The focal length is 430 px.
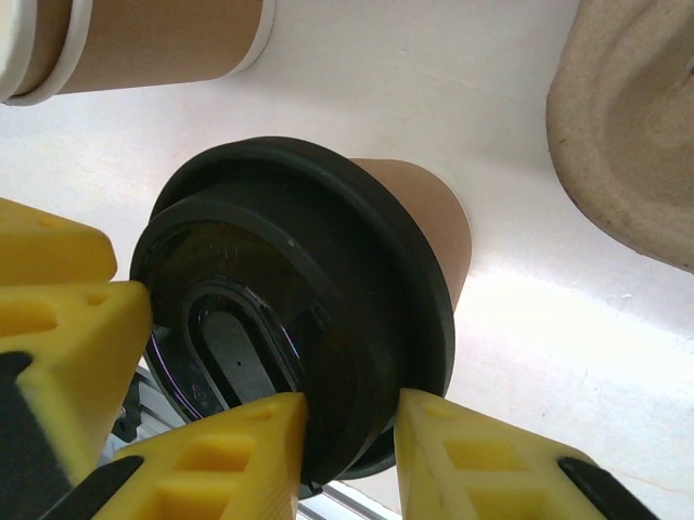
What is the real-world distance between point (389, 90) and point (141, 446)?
145 mm

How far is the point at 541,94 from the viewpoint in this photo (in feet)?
0.464

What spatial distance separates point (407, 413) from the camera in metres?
0.080

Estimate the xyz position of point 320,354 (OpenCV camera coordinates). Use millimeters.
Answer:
(-5, 18, 83)

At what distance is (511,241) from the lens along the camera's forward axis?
6.30 inches

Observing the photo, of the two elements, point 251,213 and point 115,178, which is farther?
point 115,178

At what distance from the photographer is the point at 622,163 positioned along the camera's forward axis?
3.65 inches

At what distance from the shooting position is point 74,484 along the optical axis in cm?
8.3

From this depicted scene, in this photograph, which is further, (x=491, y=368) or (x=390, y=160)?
(x=491, y=368)

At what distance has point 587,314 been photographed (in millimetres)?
155

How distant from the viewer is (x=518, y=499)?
2.31 inches

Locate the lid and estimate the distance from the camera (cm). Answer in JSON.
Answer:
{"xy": [282, 314], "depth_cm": 8.4}

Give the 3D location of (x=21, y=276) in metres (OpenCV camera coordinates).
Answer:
(-0.079, 0.004, 0.103)

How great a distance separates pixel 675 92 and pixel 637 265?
57 mm

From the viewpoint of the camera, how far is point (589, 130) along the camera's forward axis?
8.8 cm

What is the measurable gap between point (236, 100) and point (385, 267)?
15.2 centimetres

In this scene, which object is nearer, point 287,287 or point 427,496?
point 427,496

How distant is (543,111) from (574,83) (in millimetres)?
61
